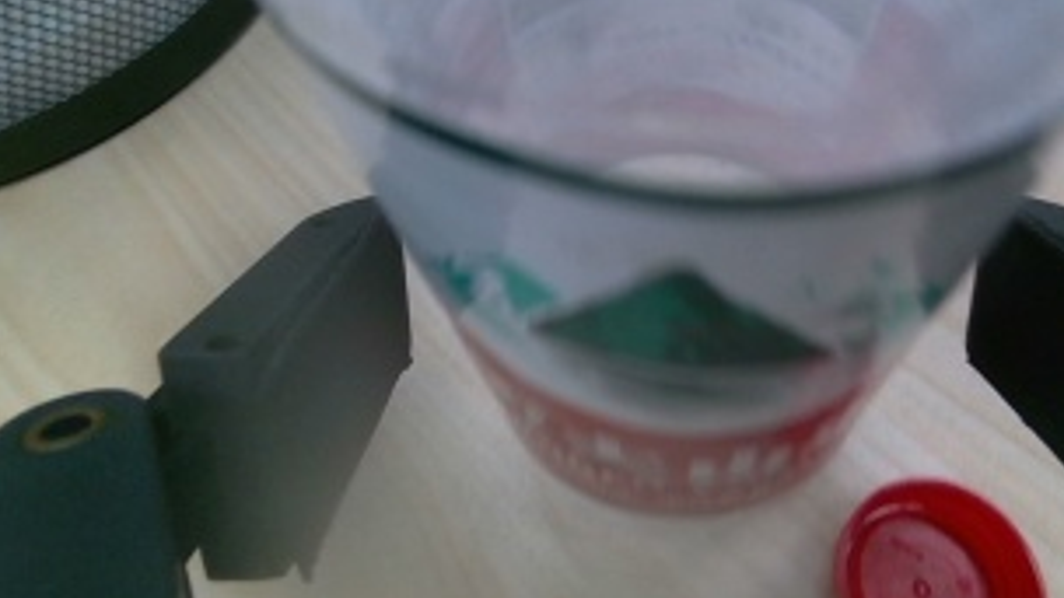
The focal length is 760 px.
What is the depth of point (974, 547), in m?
0.131
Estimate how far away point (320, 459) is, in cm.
7.4
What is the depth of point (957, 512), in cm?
13.1
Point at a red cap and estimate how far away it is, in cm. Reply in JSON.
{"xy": [929, 550], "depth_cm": 13.2}
